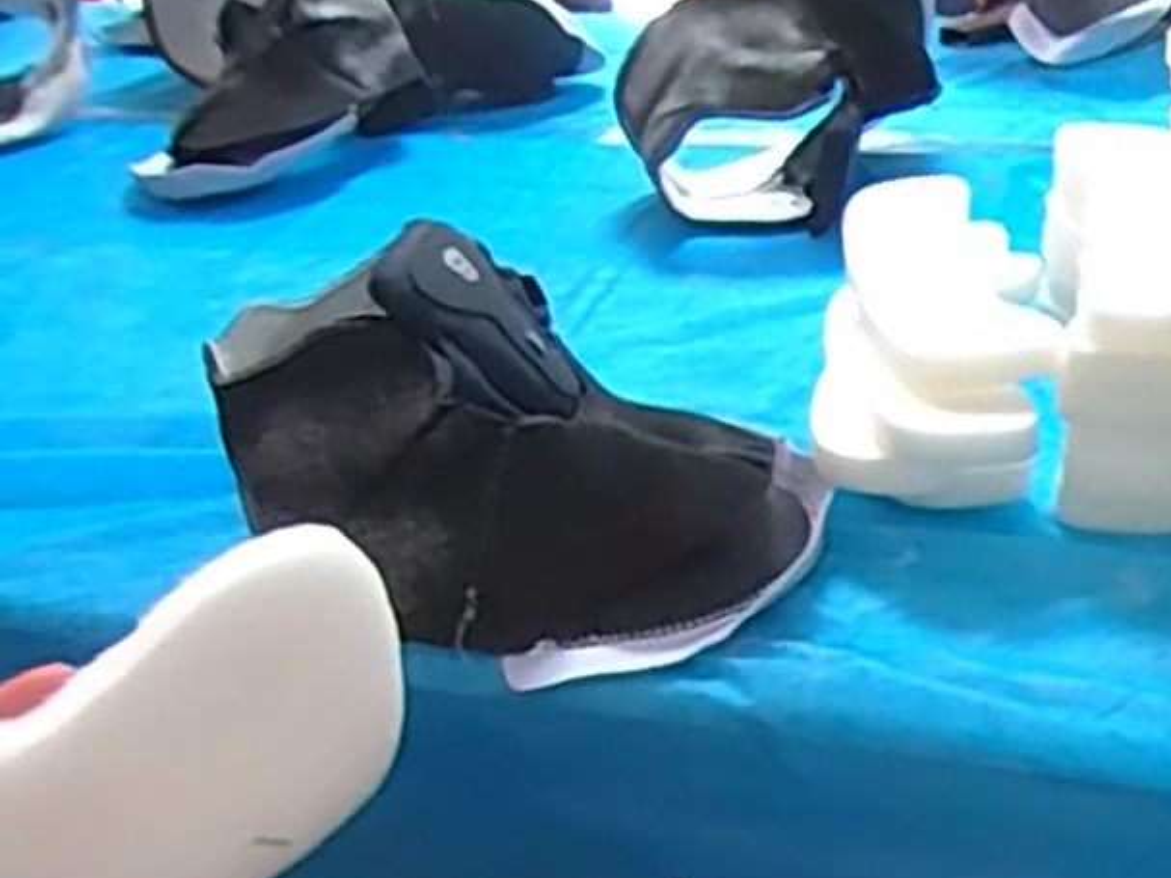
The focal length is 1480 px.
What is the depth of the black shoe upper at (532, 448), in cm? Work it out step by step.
Edges: (242, 312), (734, 633)
Physical span: about 26.0 cm
Span in the image = sqrt((734 - 242)^2 + (633 - 312)^2) = 587 px
Depth = focal length * physical span / span in the image = 1480 * 26.0 / 587 = 65.6 cm
